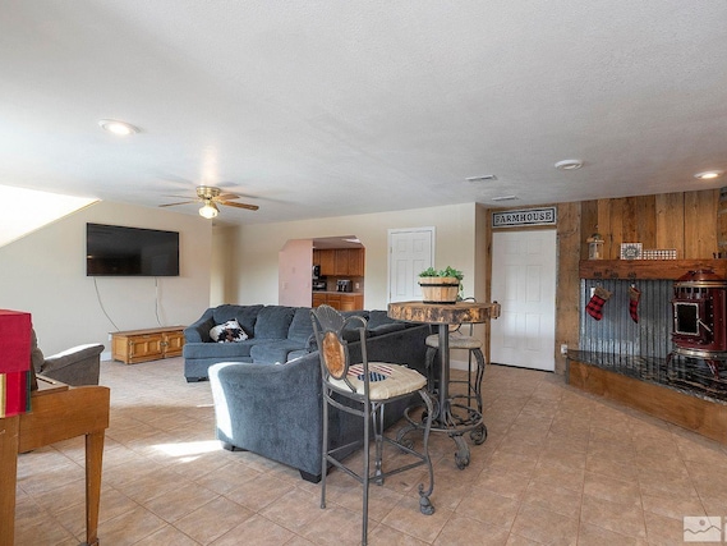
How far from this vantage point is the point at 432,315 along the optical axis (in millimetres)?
2050

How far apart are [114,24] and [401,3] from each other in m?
1.17

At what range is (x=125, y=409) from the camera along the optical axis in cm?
344

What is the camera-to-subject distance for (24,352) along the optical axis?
52.0 inches

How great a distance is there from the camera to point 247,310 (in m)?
5.24

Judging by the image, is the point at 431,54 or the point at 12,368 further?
the point at 431,54

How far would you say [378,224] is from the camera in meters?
5.89

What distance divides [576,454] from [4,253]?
20.7 ft

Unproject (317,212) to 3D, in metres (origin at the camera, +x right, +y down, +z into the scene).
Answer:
(-0.73, -0.96, 6.01)

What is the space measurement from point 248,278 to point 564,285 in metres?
5.69

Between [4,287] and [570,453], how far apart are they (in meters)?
6.19

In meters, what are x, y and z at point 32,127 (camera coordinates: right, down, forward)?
(-2.30, -1.02, 2.71)

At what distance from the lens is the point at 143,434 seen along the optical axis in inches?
115

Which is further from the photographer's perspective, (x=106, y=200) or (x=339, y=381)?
(x=106, y=200)

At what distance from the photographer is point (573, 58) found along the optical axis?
1676mm

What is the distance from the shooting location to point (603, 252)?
4.55m

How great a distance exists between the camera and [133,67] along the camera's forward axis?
1887mm

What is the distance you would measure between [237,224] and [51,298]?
3.22 metres

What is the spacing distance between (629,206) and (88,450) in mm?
5443

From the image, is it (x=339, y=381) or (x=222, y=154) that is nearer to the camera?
(x=339, y=381)

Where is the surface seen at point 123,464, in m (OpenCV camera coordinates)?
(-1.52, 1.22, 2.44)

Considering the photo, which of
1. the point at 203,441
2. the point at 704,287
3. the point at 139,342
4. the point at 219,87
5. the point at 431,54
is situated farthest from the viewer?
the point at 139,342

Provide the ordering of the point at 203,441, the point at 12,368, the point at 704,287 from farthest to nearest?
1. the point at 704,287
2. the point at 203,441
3. the point at 12,368
